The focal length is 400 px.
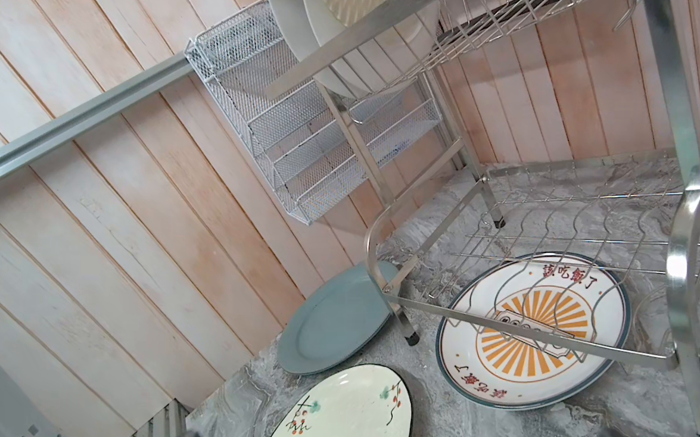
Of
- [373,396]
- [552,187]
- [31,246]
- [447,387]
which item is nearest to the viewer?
[447,387]

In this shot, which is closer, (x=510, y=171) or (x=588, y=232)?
(x=588, y=232)

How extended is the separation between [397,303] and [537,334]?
0.182m

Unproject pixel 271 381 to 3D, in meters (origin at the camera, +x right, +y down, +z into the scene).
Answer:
(-0.117, 0.237, 0.637)

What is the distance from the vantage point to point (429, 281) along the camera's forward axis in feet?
1.994

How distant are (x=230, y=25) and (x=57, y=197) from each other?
366mm

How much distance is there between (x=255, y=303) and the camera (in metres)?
0.823

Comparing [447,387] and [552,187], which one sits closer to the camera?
[447,387]

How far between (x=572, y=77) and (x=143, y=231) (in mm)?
750

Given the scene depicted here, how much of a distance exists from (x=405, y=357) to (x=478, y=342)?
3.97 inches

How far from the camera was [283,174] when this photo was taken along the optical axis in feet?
2.386

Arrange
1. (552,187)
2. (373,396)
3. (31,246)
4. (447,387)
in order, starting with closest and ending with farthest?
(447,387), (373,396), (552,187), (31,246)

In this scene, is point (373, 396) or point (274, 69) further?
point (274, 69)

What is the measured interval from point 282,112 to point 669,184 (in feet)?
1.938

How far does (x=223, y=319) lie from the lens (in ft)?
2.629

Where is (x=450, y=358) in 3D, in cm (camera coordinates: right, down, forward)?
(11.6, 14.9, 44.2)

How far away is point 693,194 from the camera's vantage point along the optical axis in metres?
0.223

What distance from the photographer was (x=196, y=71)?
687 mm

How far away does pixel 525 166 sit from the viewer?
0.697 m

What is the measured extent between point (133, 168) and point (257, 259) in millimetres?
252

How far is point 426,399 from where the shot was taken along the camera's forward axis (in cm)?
43.1

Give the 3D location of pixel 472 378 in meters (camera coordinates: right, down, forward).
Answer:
(0.129, 0.156, 0.402)

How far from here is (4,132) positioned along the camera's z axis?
64.9 cm
